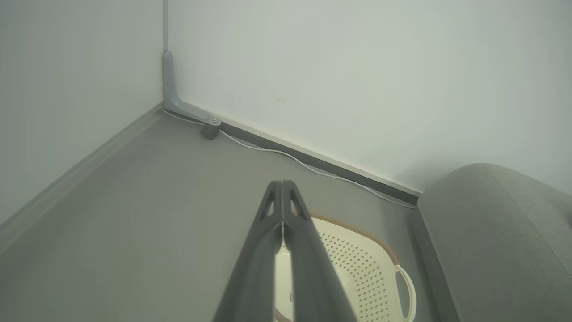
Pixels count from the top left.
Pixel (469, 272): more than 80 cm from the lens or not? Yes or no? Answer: No.
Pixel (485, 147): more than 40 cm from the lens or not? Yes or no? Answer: Yes.
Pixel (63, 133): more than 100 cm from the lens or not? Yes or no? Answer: No.
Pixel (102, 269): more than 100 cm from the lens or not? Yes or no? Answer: No.
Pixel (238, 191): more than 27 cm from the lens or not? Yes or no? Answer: Yes.
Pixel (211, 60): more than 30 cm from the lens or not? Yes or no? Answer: Yes.
